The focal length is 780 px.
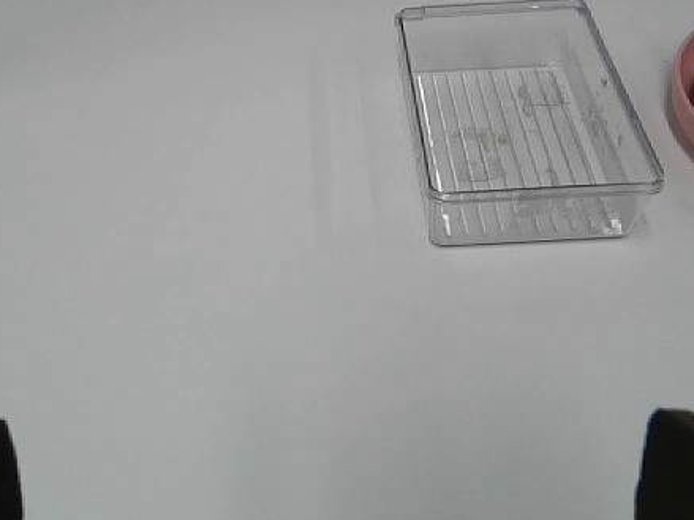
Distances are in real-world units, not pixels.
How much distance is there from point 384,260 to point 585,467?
0.161m

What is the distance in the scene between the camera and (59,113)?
1.823ft

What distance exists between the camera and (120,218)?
0.488 m

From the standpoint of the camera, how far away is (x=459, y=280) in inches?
18.02

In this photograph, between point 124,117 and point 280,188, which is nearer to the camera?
point 280,188

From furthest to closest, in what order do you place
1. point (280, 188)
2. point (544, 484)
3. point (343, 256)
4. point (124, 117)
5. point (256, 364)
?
point (124, 117), point (280, 188), point (343, 256), point (256, 364), point (544, 484)

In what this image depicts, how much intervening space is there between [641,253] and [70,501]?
0.344 meters

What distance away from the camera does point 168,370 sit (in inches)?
16.36

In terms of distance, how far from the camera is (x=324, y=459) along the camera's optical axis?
38.3 cm

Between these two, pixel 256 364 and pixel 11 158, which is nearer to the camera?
pixel 256 364

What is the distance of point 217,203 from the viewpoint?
0.497 meters

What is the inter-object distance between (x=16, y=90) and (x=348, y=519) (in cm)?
40.3

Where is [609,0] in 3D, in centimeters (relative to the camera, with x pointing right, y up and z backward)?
(21.3, 21.1, -64.7)

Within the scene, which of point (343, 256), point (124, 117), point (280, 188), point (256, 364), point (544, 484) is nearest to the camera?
point (544, 484)

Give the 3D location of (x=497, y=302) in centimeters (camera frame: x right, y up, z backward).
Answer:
(8.6, -2.4, -44.8)

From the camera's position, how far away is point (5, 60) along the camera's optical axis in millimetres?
597

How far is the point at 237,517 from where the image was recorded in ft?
1.193

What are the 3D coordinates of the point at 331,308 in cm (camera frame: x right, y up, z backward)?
(-0.9, -2.8, -44.3)

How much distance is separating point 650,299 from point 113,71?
409 millimetres

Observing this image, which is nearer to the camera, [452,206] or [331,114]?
[452,206]

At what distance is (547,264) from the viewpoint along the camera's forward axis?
0.466 metres

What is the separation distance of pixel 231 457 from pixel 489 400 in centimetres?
13.4

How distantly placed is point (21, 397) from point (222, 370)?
0.341 feet
